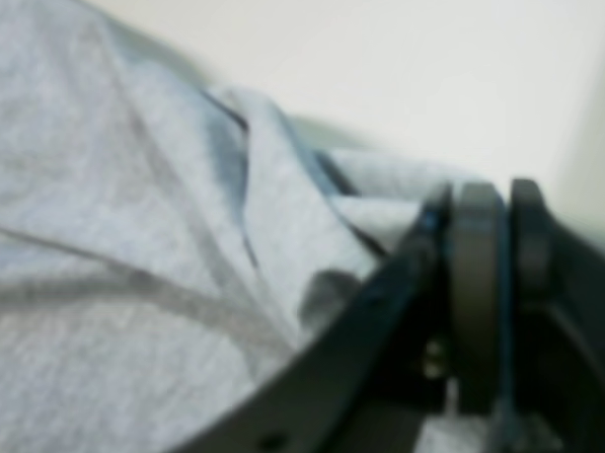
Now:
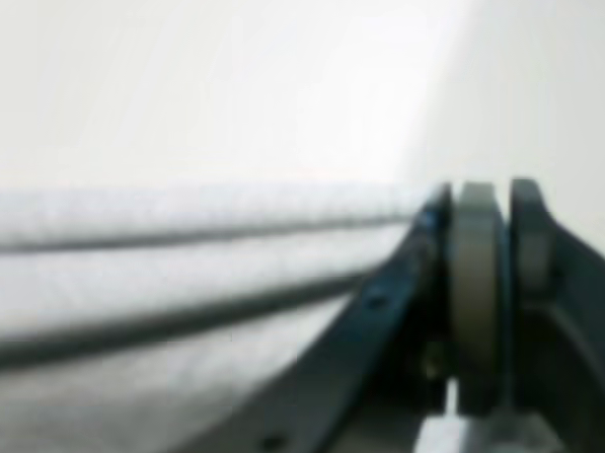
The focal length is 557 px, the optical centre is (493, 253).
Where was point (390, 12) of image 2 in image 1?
out of view
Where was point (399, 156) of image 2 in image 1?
[574, 107]
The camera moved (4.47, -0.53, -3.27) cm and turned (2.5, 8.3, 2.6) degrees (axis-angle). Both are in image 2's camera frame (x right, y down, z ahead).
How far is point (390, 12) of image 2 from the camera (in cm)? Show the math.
Match in image 1: out of view, so can't triangulate
Depth by eye ≈ 30.6 cm
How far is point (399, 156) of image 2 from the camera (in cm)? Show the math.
Match in image 1: (574, 107)
Lens distortion: small
Corrected for the turn = (574, 107) rotated by (-2.5, -8.3, -2.6) degrees = (486, 132)
Shift in x = 486 - 399 = 87 px
Pixels from centre = 486 - 493 = -7 px
Depth = (focal length * move right - pixels from centre * move ahead) / shift = (557 * 4.47 - (-7) * (-3.27)) / 87 = (2489.79 - 22.89) / 87 = 2466.9 / 87 = 28.4 cm
